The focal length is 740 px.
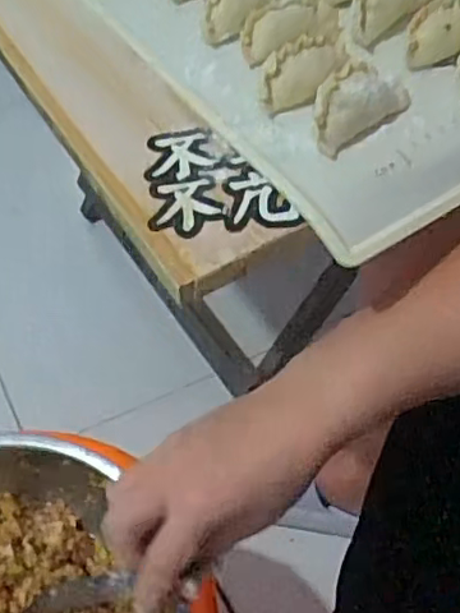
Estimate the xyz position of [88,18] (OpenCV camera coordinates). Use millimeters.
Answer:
(-85, -169, 462)

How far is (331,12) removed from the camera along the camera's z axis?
0.445m

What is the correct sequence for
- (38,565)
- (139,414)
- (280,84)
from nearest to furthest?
(280,84)
(38,565)
(139,414)

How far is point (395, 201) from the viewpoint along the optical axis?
37.8cm

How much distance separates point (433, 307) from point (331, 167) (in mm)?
86

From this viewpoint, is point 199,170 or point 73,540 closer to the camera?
point 199,170

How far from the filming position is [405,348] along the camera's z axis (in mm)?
379

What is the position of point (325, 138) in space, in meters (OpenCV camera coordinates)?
(0.047, -0.082, 0.385)

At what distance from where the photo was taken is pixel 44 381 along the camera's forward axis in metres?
1.007

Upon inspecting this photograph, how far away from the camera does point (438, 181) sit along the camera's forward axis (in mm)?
386

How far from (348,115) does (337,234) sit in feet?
0.212

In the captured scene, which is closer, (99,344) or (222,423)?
(222,423)

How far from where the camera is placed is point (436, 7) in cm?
42.8

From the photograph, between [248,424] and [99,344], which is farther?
[99,344]

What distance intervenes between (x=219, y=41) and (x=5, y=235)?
57.1 cm

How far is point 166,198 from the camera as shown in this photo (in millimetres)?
376

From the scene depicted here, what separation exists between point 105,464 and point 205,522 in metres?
0.109

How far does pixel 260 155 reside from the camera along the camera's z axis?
1.282ft

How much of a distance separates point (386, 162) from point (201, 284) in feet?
0.378

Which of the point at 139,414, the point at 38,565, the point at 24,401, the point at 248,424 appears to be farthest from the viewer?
the point at 24,401

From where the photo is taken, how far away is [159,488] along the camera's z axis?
37.1 cm

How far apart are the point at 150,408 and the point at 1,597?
0.472 metres

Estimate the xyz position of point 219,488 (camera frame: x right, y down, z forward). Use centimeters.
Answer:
(-0.5, 9.1, 36.1)
